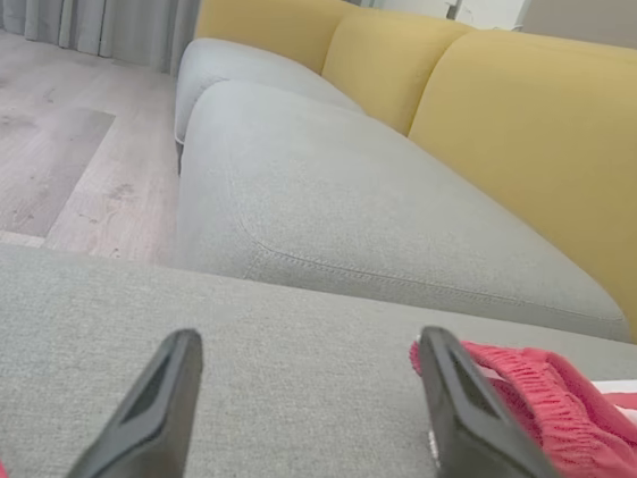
the point at [472, 269] depth from viewpoint (metres): 0.661
the point at [609, 120] z distance from camera (metres): 0.932
the point at [40, 199] range from camera (metres): 1.300
Euclidean distance the point at [143, 40] to the point at [195, 78] (metres): 1.837
true distance the point at [526, 110] to the point at [40, 199] (metres): 1.088
the point at [143, 40]-the point at [526, 110] closer to camera: point at [526, 110]
the point at [195, 78] depth (metres): 1.754
